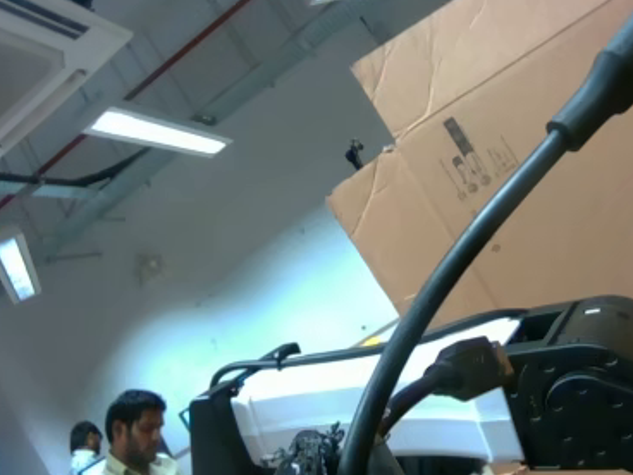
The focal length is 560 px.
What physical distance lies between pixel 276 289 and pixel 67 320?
1.926 metres

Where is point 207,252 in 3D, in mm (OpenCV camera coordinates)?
(-859, 119, 4510)

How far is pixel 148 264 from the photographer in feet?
15.339

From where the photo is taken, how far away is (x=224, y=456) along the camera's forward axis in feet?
1.157

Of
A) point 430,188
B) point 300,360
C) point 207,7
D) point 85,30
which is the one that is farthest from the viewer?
point 207,7

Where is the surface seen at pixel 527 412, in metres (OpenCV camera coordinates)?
(0.093, 0.077, 0.237)

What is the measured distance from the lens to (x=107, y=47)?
2589mm

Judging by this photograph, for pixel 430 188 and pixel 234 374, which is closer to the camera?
pixel 234 374

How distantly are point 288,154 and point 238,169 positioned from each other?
425 mm

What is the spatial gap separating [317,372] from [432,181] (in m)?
0.676

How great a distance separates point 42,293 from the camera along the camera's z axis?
4.940 meters

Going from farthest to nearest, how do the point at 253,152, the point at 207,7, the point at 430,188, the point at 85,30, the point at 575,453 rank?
the point at 253,152 → the point at 207,7 → the point at 85,30 → the point at 430,188 → the point at 575,453

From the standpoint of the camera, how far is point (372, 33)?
408.4 centimetres

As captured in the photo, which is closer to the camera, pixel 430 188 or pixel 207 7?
pixel 430 188

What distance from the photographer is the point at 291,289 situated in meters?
4.291

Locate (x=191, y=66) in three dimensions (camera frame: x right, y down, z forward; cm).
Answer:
(-87.1, -120.4, 404.5)

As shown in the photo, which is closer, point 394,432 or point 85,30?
point 394,432

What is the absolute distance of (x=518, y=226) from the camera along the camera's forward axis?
2.998ft

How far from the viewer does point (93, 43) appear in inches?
98.89

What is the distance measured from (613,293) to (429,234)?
31.3cm

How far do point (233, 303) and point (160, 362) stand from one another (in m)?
0.823

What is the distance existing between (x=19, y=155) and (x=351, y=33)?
249.0 cm

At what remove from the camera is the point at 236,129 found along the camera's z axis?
4.402 m
